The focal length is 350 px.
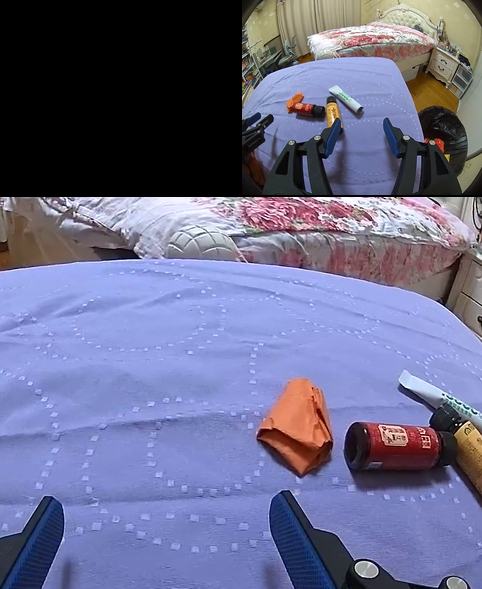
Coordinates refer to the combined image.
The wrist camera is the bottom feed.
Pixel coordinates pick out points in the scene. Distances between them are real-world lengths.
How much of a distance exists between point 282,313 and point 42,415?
19.6 cm

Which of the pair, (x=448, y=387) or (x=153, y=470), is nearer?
(x=153, y=470)

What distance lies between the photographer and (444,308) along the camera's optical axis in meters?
0.373

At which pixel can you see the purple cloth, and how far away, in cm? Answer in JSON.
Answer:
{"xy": [105, 401], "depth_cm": 17.7}

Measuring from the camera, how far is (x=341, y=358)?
0.242 metres

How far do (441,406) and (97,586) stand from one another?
219 mm

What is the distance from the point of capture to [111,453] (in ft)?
0.501

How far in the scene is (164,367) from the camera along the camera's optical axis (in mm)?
205

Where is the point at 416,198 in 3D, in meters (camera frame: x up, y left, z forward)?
(0.944, -0.917, 1.340)

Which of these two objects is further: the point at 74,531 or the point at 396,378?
the point at 396,378

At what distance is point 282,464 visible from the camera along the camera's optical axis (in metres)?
0.166

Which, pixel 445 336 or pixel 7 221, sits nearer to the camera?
pixel 445 336

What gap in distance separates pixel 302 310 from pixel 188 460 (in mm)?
180

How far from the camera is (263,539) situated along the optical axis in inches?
5.30

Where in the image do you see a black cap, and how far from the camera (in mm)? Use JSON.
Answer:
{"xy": [448, 448], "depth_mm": 168}

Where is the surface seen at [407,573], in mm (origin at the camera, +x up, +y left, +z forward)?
(-78, -81, 129)

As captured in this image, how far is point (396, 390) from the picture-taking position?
0.740 feet

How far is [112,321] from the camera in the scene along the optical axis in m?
0.238

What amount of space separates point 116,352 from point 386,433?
0.550ft

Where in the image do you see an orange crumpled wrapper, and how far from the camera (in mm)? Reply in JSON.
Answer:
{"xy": [296, 429], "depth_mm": 167}
